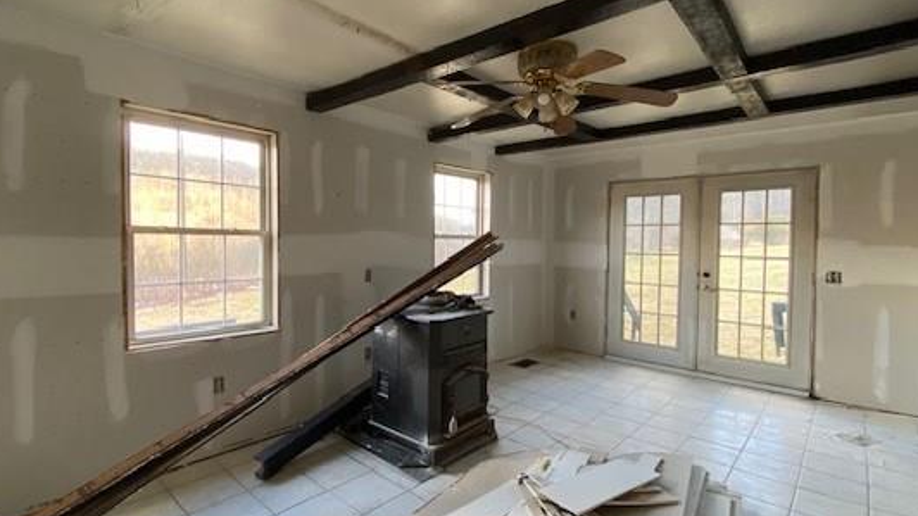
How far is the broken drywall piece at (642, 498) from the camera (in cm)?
217.8
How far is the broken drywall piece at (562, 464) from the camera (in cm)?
251.4
